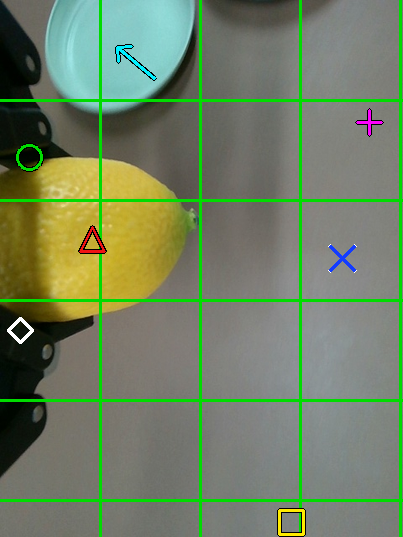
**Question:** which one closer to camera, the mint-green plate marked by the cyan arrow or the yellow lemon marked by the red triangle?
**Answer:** the yellow lemon

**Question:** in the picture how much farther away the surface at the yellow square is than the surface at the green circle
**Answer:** 21.5 cm

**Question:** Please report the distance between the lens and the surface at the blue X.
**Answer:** 33.0 cm

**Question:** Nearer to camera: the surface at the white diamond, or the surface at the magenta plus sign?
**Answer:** the surface at the white diamond

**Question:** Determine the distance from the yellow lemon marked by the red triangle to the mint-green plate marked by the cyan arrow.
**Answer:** 40.7 cm

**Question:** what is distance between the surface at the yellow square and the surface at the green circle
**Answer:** 40.5 cm

